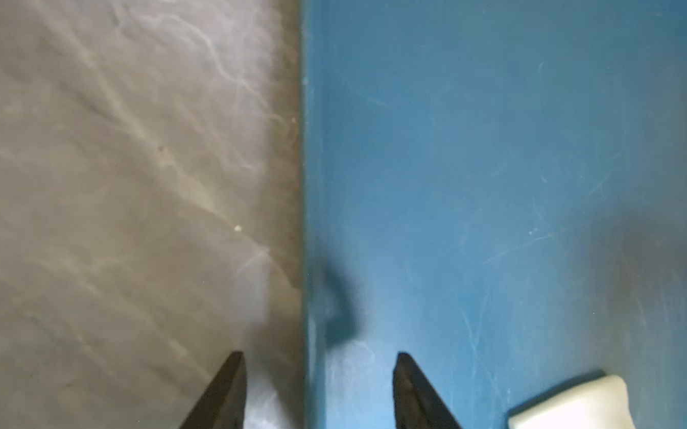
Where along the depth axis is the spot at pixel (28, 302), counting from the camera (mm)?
74 mm.

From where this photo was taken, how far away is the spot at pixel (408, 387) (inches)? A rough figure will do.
3 in.

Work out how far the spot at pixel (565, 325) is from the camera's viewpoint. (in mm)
163 mm.

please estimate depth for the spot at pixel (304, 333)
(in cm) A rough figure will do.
11 cm.

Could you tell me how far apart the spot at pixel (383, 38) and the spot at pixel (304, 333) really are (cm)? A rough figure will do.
9 cm.

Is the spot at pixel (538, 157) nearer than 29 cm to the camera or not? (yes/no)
Yes.

